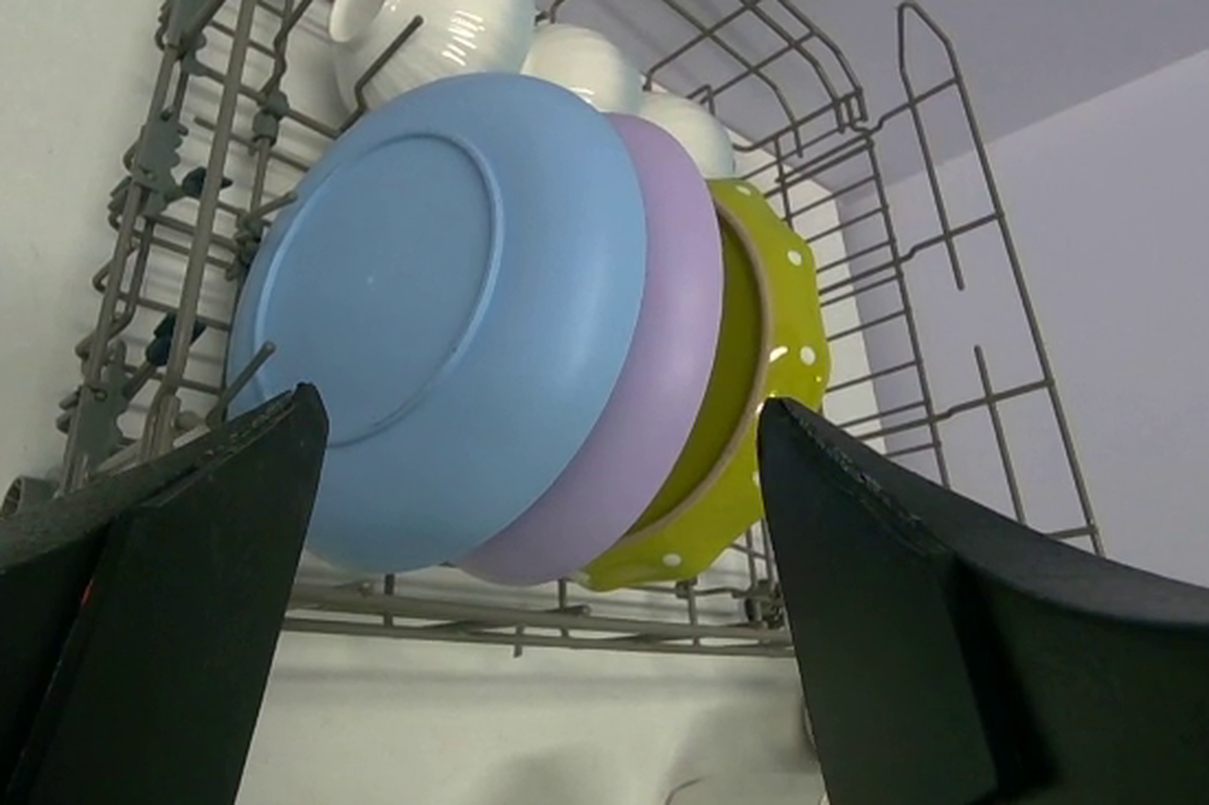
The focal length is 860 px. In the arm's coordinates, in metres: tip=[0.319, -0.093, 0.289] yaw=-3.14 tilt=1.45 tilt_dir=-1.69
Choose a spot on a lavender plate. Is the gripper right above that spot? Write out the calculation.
Lavender plate: at (672, 327)
Spot straight below the gripper: (43, 606)
Offset right in the image ≈ 0.098 m
Offset up in the image ≈ 0.073 m
Image right, in the arm's axes = (cos(yaw), sin(yaw)) = (cos(-3.14), sin(-3.14)) = (-1.000, -0.002)
Image up, in the arm's axes = (-sin(yaw), cos(yaw)) = (0.002, -1.000)
Move = offset right × image right + offset up × image up = 0.098 × (-1.000, -0.002) + 0.073 × (0.002, -1.000) = (-0.098, -0.073) m
Goal = tip + move = (0.319, -0.093) + (-0.098, -0.073) = (0.221, -0.166) m
Distance to move = √((-0.098)² + (-0.073)²) = 0.122 m
Lined up (within 0.02 m)? 0.122 ≥ 0.02, so no
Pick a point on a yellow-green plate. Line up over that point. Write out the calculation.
Yellow-green plate: at (782, 327)
Spot straight below the gripper: (43, 606)
Offset right in the image ≈ 0.162 m
Offset up in the image ≈ 0.098 m
Image right, in the arm's axes = (cos(yaw), sin(yaw)) = (cos(-3.14), sin(-3.14)) = (-1.000, -0.002)
Image up, in the arm's axes = (-sin(yaw), cos(yaw)) = (0.002, -1.000)
Move = offset right × image right + offset up × image up = 0.162 × (-1.000, -0.002) + 0.098 × (0.002, -1.000) = (-0.162, -0.098) m
Goal = tip + move = (0.319, -0.093) + (-0.162, -0.098) = (0.157, -0.191) m
Distance to move = √((-0.162)² + (-0.098)²) = 0.189 m
Lined up to begin with (within 0.02 m)? 0.189 ≥ 0.02, so no
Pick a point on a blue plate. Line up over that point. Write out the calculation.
Blue plate: at (433, 316)
Spot straight below the gripper: (43, 606)
Offset right in the image ≈ 0.046 m
Offset up in the image ≈ 0.078 m
Image right, in the arm's axes = (cos(yaw), sin(yaw)) = (cos(-3.14), sin(-3.14)) = (-1.000, -0.002)
Image up, in the arm's axes = (-sin(yaw), cos(yaw)) = (0.002, -1.000)
Move = offset right × image right + offset up × image up = 0.046 × (-1.000, -0.002) + 0.078 × (0.002, -1.000) = (-0.046, -0.078) m
Goal = tip + move = (0.319, -0.093) + (-0.046, -0.078) = (0.273, -0.171) m
Distance to move = √((-0.046)² + (-0.078)²) = 0.091 m
Lined up to begin with (within 0.02 m)? 0.091 ≥ 0.02, so no
